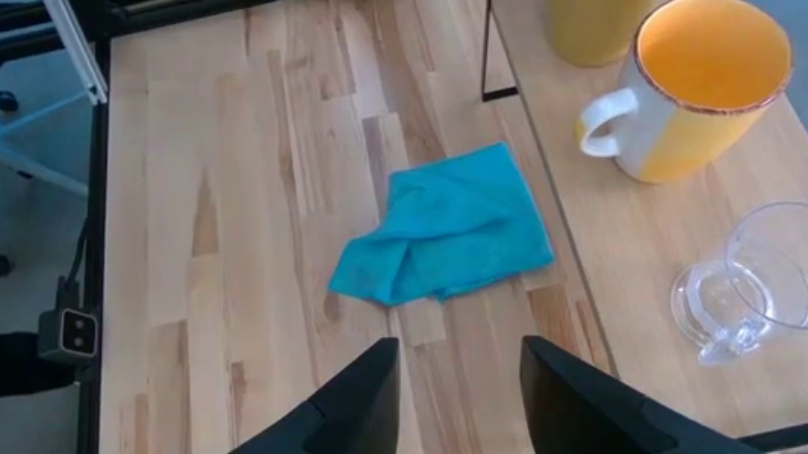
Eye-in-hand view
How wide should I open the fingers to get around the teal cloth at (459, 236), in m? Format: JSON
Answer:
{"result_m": 0.145}
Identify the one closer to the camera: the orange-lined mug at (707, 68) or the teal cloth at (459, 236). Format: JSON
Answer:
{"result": "orange-lined mug"}
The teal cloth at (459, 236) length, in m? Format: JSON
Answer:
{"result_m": 0.215}
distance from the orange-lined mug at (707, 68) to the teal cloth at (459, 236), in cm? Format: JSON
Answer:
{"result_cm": 26.4}
